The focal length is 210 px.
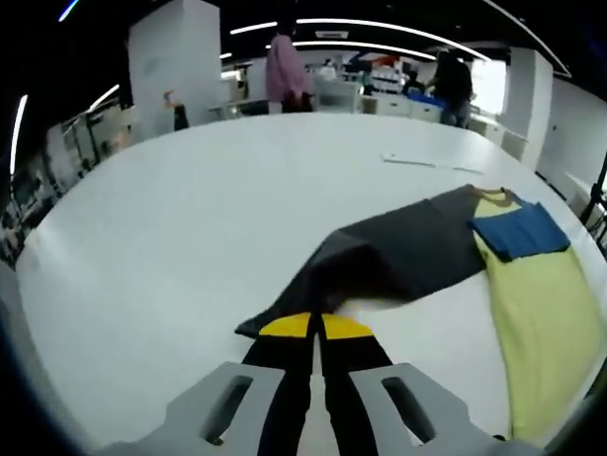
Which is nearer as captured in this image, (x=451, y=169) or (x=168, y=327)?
(x=168, y=327)

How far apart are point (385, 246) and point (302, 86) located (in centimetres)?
165.0

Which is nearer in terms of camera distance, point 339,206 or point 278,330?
point 278,330

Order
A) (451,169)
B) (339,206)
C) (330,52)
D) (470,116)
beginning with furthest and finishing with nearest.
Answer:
1. (330,52)
2. (470,116)
3. (451,169)
4. (339,206)

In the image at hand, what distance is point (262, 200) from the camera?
0.325 m

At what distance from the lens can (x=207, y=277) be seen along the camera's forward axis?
209 millimetres

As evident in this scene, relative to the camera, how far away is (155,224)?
29.9 cm

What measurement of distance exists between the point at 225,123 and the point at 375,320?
98.9 cm

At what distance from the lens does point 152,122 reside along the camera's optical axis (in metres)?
1.907

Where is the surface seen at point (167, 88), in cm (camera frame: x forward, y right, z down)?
(170.9, -168.5, -166.7)

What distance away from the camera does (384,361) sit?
0.064 meters

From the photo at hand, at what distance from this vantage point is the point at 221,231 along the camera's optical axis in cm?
27.1

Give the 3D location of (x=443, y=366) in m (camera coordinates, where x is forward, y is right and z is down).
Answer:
(0.113, 0.111, 0.114)

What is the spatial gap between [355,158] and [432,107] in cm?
223.8

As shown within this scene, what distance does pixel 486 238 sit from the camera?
0.201 m

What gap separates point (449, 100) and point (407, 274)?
2.480 meters

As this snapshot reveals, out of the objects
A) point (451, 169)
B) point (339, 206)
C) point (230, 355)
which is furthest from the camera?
point (451, 169)

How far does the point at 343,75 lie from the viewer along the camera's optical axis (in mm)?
4467

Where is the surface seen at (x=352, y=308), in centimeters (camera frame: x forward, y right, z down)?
(16.9, 4.2, 7.0)

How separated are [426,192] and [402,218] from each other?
114 millimetres

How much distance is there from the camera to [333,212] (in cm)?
28.6

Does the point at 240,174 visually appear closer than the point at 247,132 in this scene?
Yes

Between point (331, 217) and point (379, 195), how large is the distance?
0.094 metres
